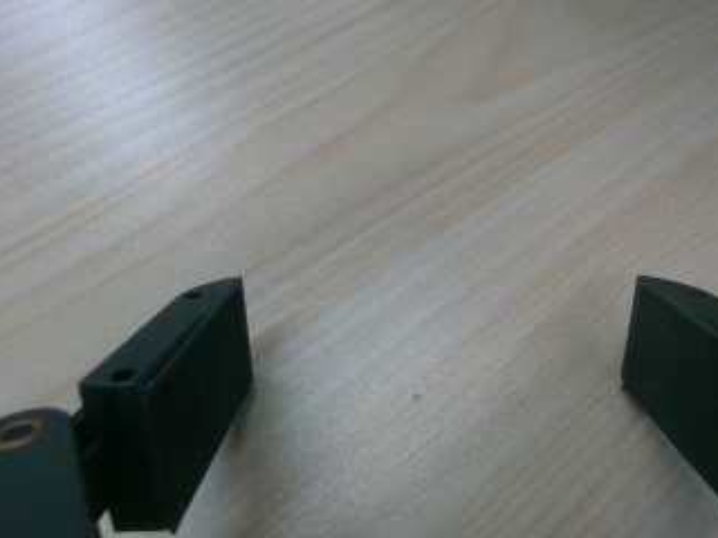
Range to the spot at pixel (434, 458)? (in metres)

0.095 metres

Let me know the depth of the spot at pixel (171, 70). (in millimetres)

156 millimetres

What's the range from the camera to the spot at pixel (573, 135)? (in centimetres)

13.4 centimetres

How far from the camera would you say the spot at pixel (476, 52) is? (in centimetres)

15.3 centimetres

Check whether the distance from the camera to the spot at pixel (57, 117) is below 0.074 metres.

no

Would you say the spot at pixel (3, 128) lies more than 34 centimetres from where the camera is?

no

